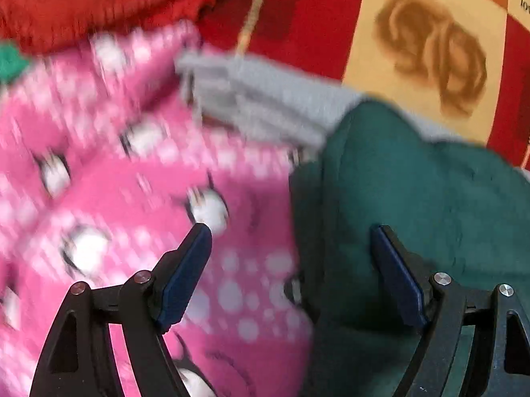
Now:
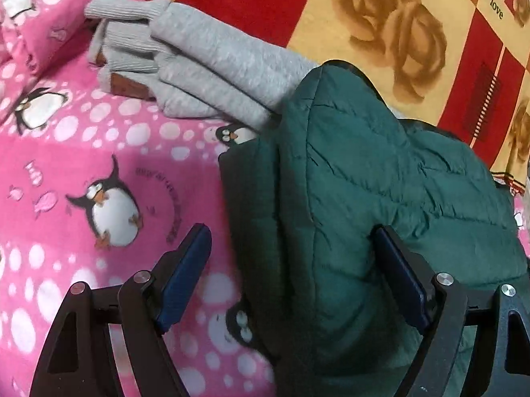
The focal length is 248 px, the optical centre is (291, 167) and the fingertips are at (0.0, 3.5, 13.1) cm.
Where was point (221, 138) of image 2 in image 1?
[291, 158]
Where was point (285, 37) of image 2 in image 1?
[339, 74]
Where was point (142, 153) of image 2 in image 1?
[230, 170]
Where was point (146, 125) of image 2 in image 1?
[232, 149]
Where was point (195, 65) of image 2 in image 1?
[267, 104]
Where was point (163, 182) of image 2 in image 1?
[246, 192]
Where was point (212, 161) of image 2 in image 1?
[284, 175]
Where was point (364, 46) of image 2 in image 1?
[408, 73]
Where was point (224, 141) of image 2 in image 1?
[293, 160]
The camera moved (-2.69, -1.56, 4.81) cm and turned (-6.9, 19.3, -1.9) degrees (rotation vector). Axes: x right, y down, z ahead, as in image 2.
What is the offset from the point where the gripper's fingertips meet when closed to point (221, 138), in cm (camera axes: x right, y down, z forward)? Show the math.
Same point in image 1: (291, 158)
Lens distortion: too large to triangulate
Depth by eye ≈ 18.4 cm
Right of the camera ≈ -5.3 cm
Down from the camera ≈ -2.3 cm
From the fingertips = (right, down, depth) - fingertips = (-5.3, -2.3, 18.4) - (0.0, 3.5, 13.1) = (-5.3, -5.8, 5.3) cm
If I closed now, would that point be between the fingertips? no
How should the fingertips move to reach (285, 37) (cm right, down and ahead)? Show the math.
Same point in image 1: (339, 74)
Lens distortion: too large to triangulate
Depth by eye ≈ 23.7 cm
Right of the camera ≈ -0.6 cm
Down from the camera ≈ -13.9 cm
From the fingertips = (right, down, depth) - fingertips = (-0.6, -13.9, 23.7) - (0.0, 3.5, 13.1) = (-0.6, -17.4, 10.6) cm
If I closed now, would that point be between the fingertips? no
